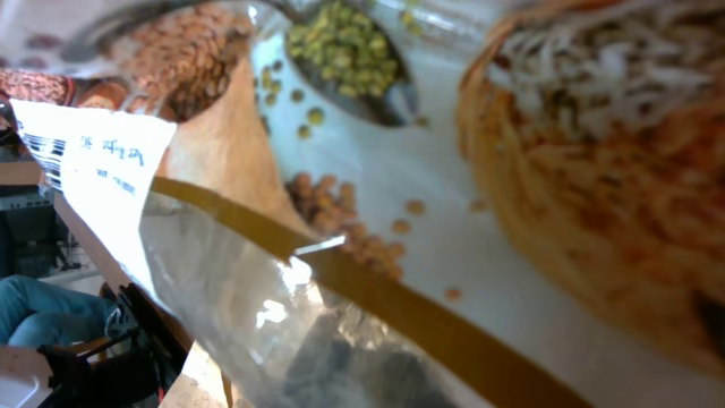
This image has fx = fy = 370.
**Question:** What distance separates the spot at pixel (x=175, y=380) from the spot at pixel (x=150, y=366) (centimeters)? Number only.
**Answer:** 3.7

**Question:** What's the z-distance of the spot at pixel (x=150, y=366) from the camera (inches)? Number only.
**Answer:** 18.5

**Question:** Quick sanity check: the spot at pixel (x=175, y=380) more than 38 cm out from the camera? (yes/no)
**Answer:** Yes.

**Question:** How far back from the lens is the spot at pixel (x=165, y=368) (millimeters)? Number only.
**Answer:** 478

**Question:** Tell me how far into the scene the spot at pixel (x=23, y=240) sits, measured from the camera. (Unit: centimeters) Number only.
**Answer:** 296.6

